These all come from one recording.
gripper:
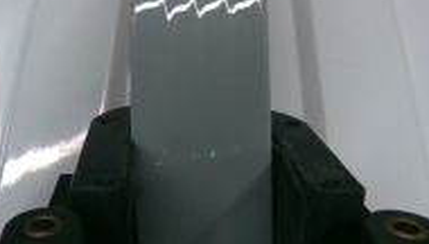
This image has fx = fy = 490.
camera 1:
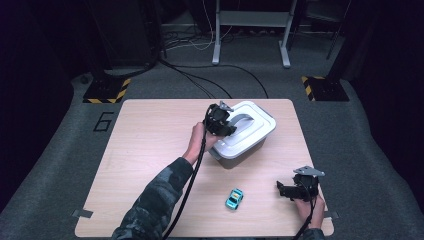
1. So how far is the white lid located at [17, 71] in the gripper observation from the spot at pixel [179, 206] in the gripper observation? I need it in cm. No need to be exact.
12 centimetres
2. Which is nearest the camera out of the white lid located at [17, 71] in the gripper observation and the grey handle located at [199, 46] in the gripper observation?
the grey handle
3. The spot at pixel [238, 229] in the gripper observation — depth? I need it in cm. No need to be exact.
10 centimetres
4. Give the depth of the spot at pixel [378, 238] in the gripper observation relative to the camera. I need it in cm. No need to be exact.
7 centimetres
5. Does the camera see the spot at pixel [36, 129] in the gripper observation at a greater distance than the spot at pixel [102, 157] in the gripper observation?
yes
